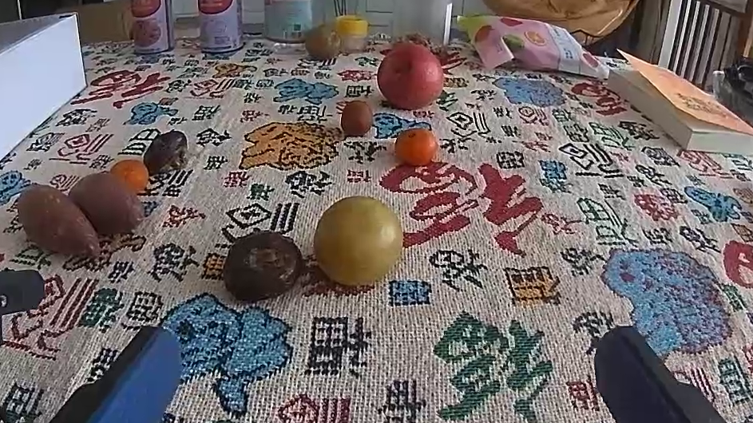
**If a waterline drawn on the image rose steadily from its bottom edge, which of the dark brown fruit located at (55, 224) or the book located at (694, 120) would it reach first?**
the dark brown fruit

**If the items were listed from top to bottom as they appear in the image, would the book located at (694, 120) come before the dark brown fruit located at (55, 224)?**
yes

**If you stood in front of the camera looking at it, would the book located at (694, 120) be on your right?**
no

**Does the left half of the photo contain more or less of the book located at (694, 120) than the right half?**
less

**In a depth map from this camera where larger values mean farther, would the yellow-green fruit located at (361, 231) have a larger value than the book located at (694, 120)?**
no

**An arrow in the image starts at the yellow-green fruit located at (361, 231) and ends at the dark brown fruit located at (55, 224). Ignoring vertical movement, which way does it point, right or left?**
left

